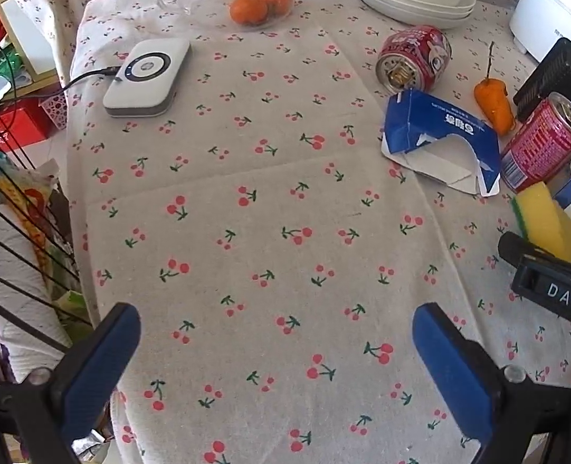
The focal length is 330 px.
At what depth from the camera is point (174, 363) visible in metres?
0.162

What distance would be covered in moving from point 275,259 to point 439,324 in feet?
0.381

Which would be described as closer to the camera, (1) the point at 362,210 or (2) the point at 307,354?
(2) the point at 307,354

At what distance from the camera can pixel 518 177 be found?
0.721 feet

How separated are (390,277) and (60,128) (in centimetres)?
76.1

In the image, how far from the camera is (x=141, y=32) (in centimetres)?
27.0

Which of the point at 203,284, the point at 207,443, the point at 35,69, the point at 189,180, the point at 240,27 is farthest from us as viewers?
the point at 35,69

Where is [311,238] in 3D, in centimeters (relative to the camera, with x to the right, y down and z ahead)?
(1.6, 0.4, 20.0)

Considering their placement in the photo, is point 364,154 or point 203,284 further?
point 364,154

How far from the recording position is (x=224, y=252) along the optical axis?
0.191m

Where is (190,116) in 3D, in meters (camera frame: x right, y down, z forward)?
(-0.073, -0.088, 0.232)

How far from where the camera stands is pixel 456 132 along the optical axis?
0.220m

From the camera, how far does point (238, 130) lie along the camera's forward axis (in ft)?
0.755

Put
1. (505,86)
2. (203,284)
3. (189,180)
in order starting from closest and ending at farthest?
(203,284) < (189,180) < (505,86)

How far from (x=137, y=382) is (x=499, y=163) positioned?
29.8 centimetres

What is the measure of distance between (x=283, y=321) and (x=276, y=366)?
26mm

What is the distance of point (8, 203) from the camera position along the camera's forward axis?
0.576ft

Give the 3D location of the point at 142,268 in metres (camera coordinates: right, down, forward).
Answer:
(-0.086, 0.023, 0.182)

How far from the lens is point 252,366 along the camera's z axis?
0.543ft

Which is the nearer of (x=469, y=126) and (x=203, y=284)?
(x=203, y=284)

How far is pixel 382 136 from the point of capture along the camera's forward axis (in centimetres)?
23.5

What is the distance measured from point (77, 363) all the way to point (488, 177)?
0.896 feet

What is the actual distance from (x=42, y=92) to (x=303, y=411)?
27.29 inches
